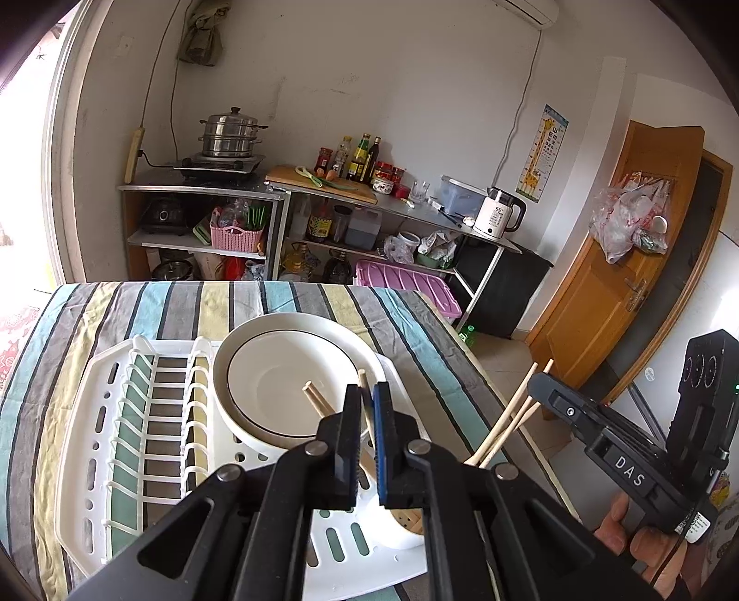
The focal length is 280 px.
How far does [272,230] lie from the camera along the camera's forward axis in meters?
1.030

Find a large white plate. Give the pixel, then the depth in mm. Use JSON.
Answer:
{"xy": [287, 379], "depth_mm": 261}

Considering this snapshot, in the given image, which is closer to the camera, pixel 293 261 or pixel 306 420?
pixel 306 420

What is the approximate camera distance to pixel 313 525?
19.3 centimetres

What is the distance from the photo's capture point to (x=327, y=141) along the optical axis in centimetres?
122.2

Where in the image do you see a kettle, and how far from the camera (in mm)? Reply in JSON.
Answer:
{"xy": [501, 217], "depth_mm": 1131}

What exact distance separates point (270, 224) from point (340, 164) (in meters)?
0.552

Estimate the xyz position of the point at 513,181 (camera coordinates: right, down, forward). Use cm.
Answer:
(93.5, -85.7, 146.8)

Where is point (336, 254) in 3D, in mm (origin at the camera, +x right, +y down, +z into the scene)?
(-157, -346, 1538)

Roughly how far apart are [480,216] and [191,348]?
1279mm

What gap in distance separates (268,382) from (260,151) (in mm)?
1368

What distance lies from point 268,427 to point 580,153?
2.298 m

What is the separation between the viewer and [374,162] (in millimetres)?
1295

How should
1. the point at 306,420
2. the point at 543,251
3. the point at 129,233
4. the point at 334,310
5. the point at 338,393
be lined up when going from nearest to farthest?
the point at 306,420 < the point at 338,393 < the point at 334,310 < the point at 129,233 < the point at 543,251

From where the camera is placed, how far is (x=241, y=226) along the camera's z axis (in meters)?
0.994

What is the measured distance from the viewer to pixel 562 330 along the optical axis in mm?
1578

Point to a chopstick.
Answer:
(365,390)

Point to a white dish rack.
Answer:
[134, 444]

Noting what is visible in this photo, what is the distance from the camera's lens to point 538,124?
1.220 m

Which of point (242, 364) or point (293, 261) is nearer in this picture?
point (242, 364)

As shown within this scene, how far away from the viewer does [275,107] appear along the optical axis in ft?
3.507
